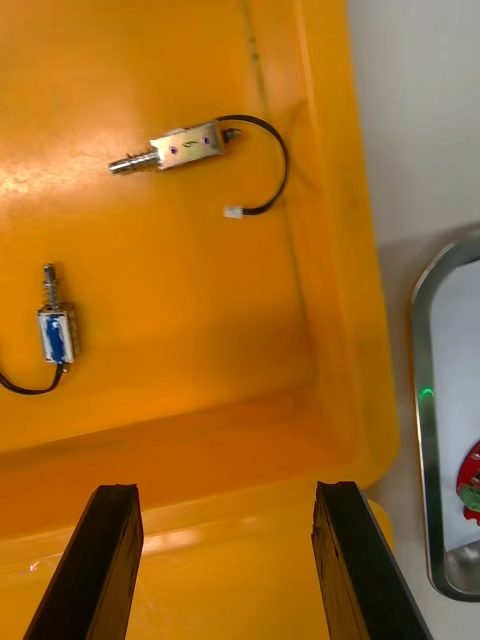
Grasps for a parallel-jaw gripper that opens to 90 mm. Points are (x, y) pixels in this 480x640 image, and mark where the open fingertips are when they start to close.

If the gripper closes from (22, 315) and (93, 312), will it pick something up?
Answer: Yes

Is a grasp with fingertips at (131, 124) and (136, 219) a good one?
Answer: No

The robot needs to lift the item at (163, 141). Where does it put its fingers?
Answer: [[154, 111], [180, 191]]

